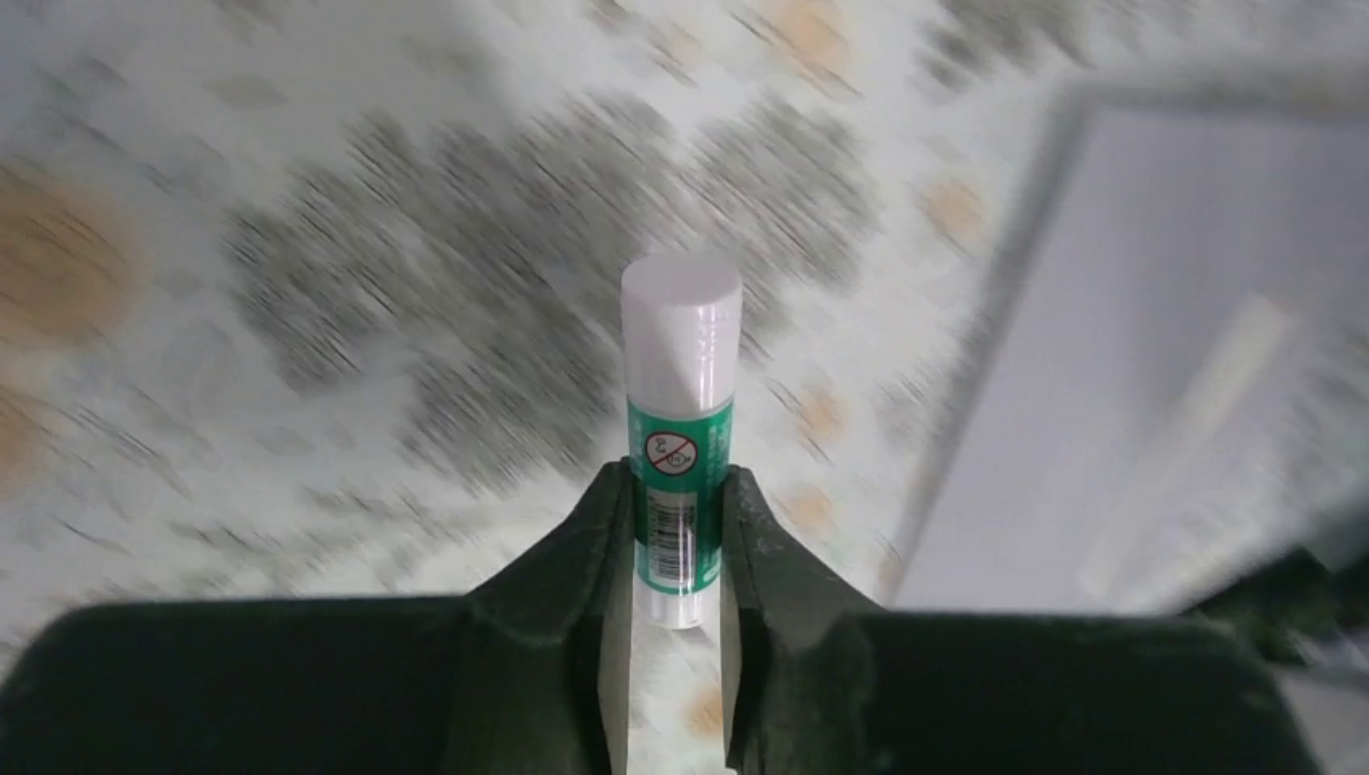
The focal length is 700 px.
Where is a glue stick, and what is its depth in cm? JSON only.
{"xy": [682, 289], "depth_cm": 10.8}
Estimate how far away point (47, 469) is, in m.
0.133
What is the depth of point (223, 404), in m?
0.137
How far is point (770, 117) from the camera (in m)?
0.138
